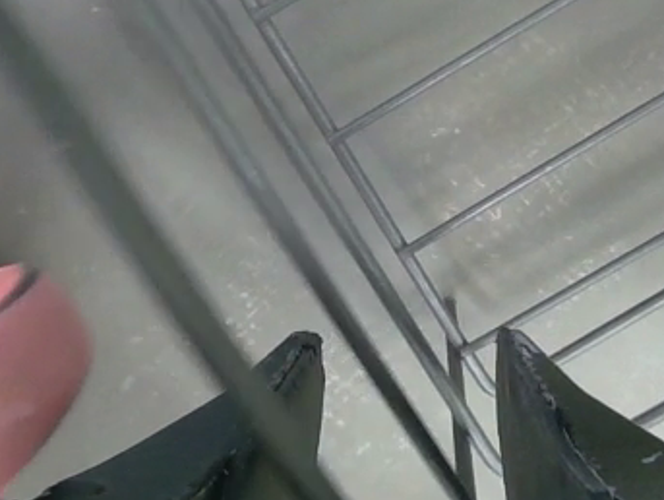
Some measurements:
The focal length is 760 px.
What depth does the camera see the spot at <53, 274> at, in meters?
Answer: approximately 0.198 m
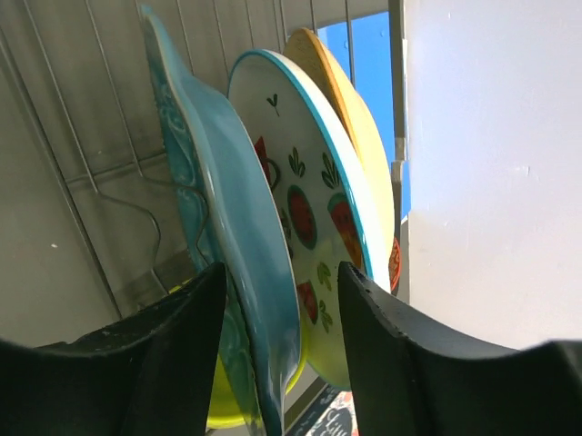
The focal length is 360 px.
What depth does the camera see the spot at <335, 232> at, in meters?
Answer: approximately 0.173 m
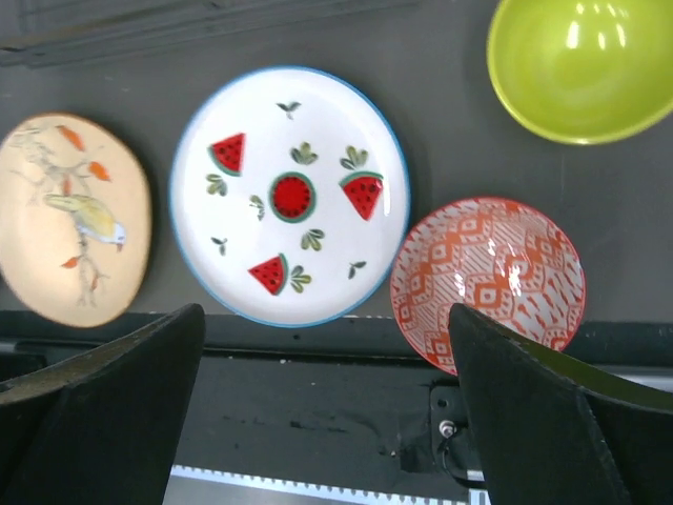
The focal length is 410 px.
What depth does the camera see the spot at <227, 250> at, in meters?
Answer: approximately 0.361 m
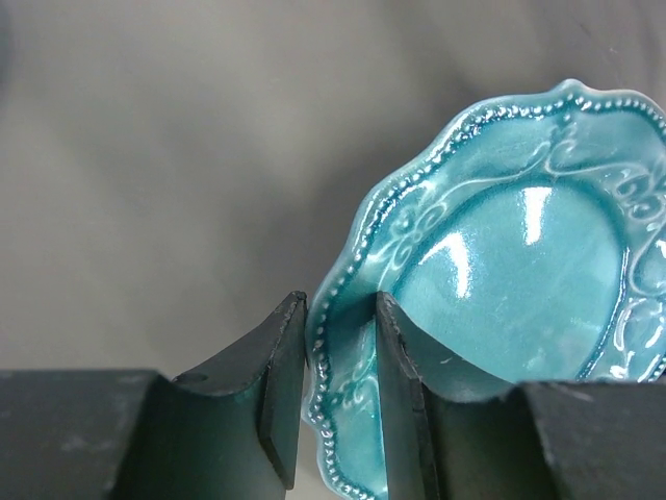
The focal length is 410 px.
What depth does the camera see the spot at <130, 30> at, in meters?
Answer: approximately 0.157 m
